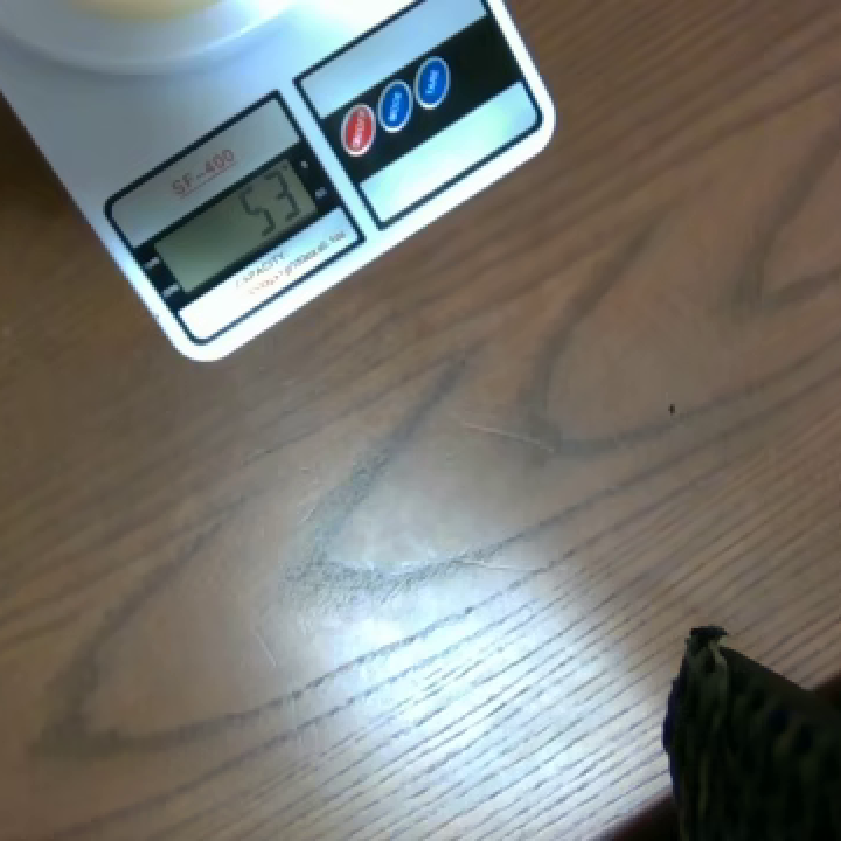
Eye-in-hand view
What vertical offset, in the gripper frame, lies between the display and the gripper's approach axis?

up: 2.5cm

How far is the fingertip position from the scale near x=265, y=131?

19.5cm

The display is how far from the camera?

24.8cm

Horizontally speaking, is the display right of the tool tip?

no

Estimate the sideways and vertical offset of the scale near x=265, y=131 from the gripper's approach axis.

left: 1.8cm, up: 4.9cm

